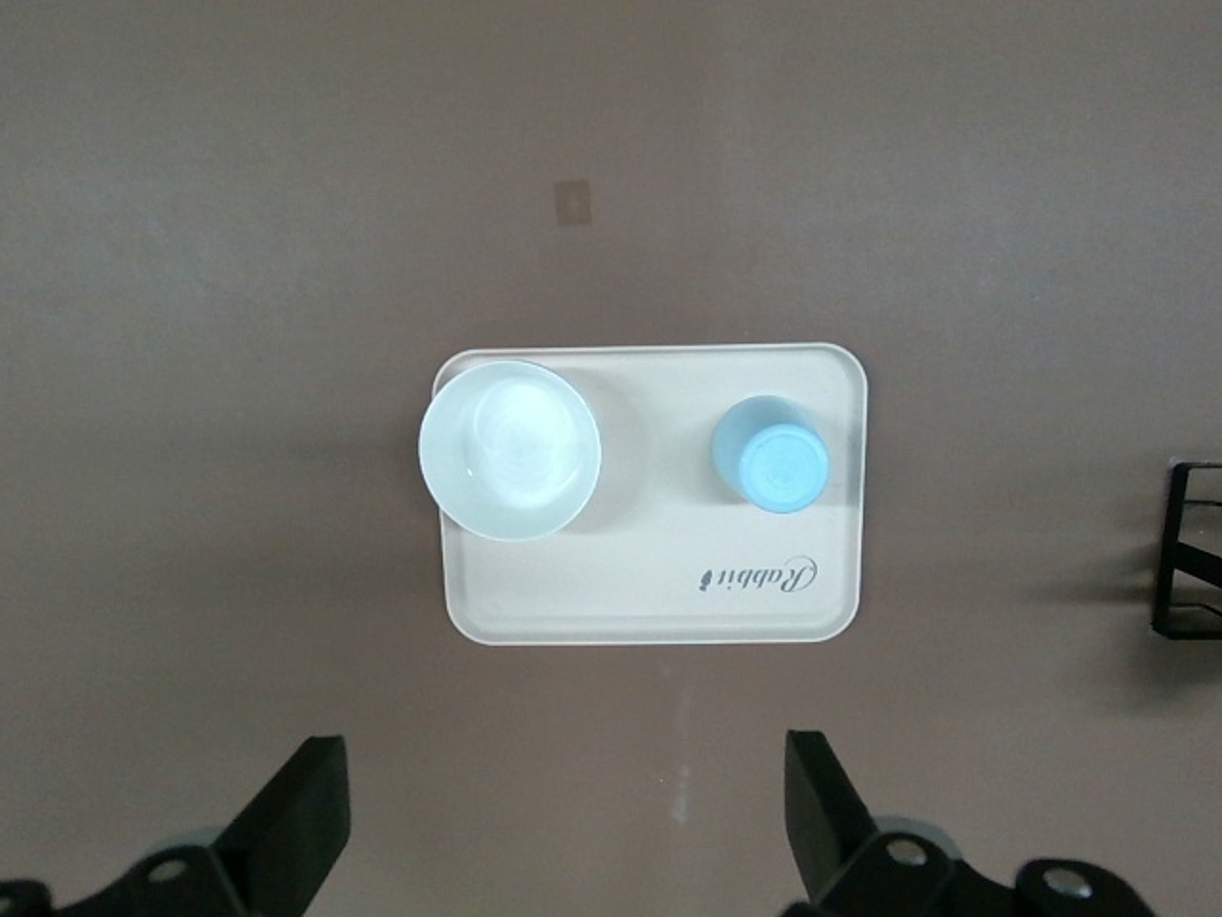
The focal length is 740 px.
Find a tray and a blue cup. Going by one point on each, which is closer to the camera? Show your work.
Tray: pixel (669, 562), depth: about 55.0 cm
Blue cup: pixel (770, 453), depth: about 44.8 cm
Depths: 44.8 < 55.0
Answer: blue cup
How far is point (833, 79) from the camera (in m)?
0.49
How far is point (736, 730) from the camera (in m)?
0.57
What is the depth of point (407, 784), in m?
0.59
